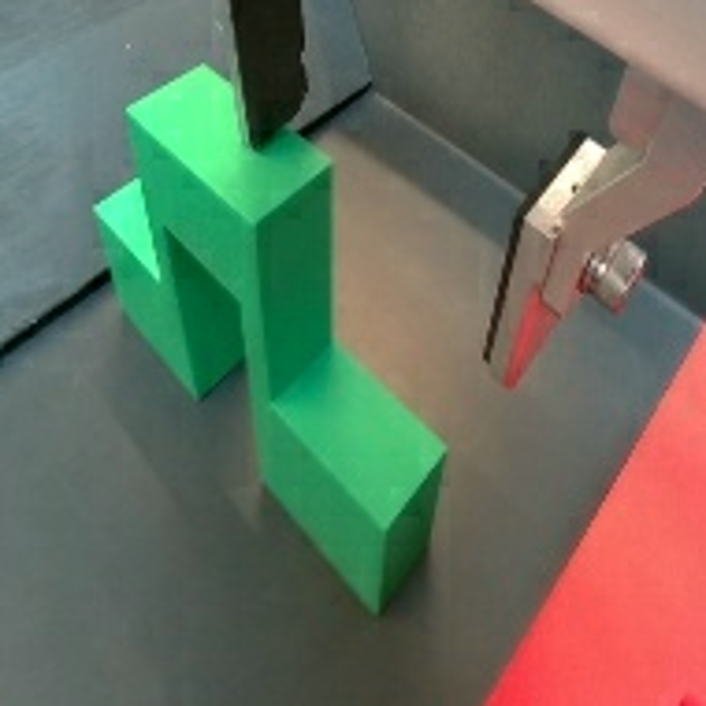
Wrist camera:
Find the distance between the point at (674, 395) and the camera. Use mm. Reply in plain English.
The camera is separated from the point at (674, 395) by 180 millimeters.
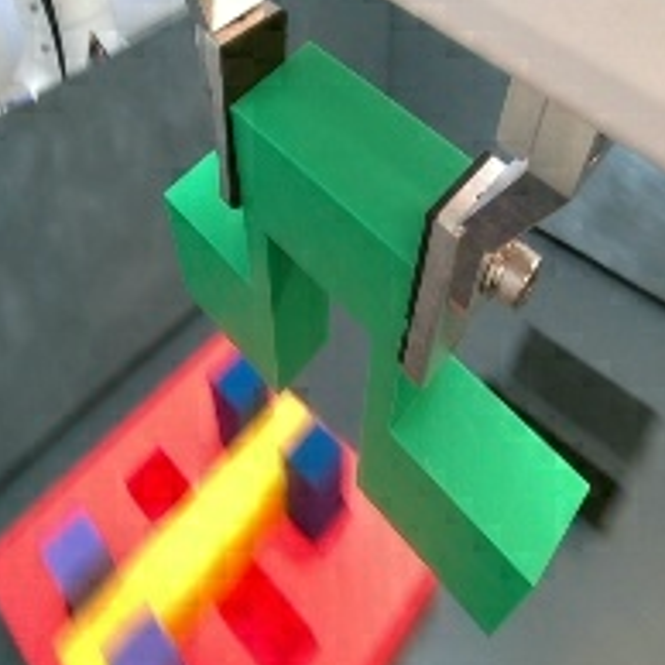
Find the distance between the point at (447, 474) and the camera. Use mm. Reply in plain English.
The camera is separated from the point at (447, 474) by 166 millimeters.
